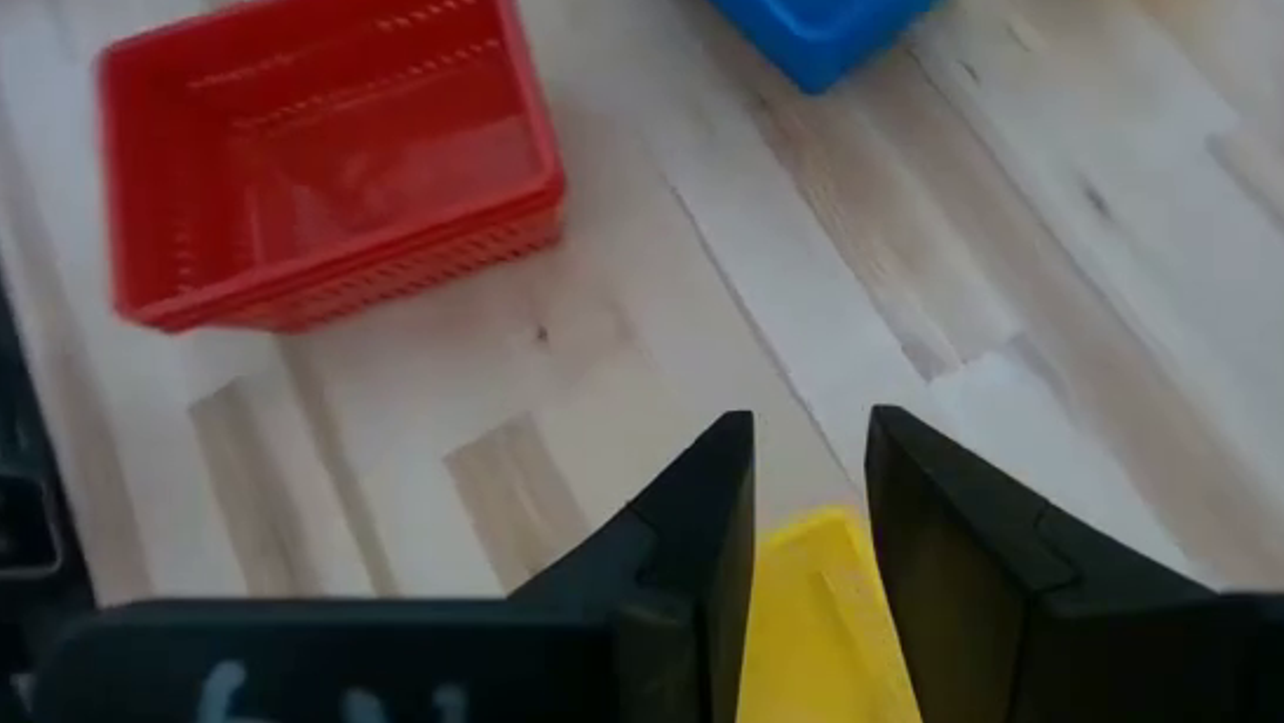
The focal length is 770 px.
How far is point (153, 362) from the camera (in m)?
0.330
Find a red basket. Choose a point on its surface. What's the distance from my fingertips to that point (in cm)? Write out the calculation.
Where the fingertips would meet: pixel (811, 442), depth ≈ 10.9 cm
Red basket: pixel (327, 139), depth ≈ 34.4 cm
Ahead = object depth - fingertip depth = 34.4 - 10.9 = 23.5 cm
Right of the fingertips ≈ -19.5 cm
Down from the fingertips ≈ -9.6 cm
Total distance = √(ahead² + right² + down²) = √(23.5² + (-19.5)² + (-9.6)²) = 32.0 cm
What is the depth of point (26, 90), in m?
0.383
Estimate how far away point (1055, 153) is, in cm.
32.3
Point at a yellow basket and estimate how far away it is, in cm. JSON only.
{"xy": [822, 660], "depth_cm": 26.9}
